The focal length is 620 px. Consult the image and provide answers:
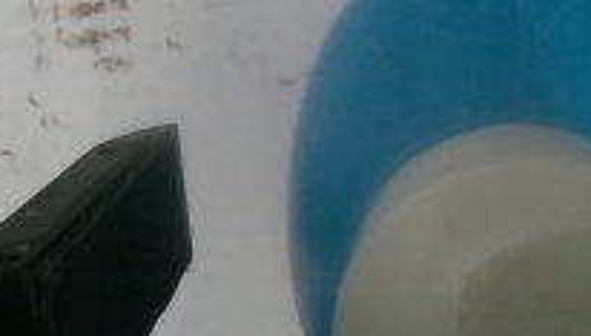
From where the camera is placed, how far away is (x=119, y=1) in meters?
0.24

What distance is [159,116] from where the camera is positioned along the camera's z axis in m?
0.26

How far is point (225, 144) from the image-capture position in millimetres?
254

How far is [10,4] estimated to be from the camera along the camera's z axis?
0.827 ft

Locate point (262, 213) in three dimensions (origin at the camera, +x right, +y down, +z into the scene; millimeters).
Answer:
(-12, 18, 260)

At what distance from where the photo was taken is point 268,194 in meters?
0.26

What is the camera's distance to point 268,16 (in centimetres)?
23.5

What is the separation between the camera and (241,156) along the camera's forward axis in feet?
0.83

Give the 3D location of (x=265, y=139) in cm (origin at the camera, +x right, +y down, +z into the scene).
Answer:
(-1.1, -1.2, 25.0)

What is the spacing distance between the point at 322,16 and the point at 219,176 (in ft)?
0.25

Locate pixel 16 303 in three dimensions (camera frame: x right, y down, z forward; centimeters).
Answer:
(-2.7, 1.3, 6.8)

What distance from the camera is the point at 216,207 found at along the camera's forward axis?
0.26 meters

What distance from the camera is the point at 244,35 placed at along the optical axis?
0.24 metres
